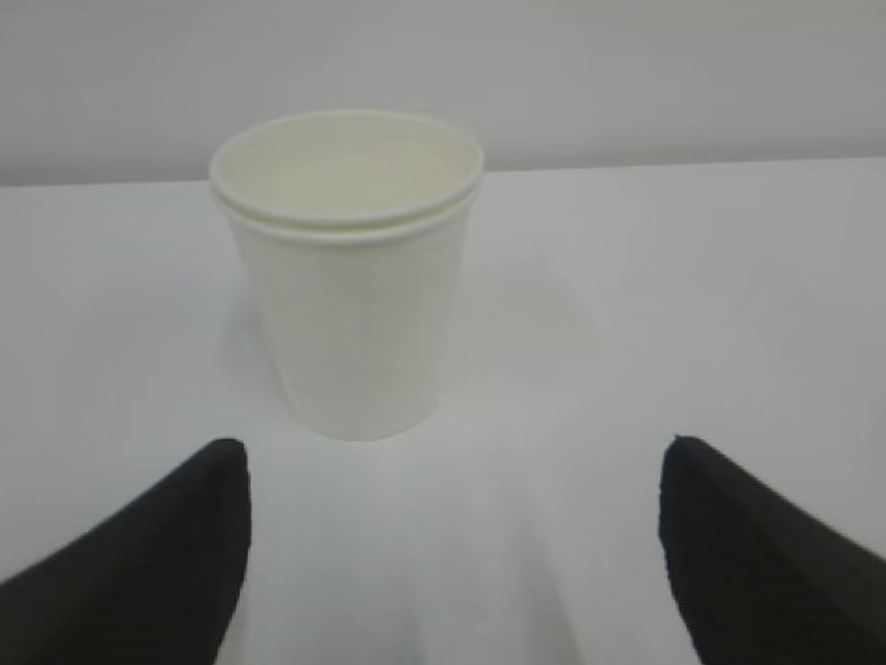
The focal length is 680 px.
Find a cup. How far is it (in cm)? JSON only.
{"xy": [349, 277], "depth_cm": 16.9}
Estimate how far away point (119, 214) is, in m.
0.335
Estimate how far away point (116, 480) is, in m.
0.201
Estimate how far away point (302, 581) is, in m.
0.175
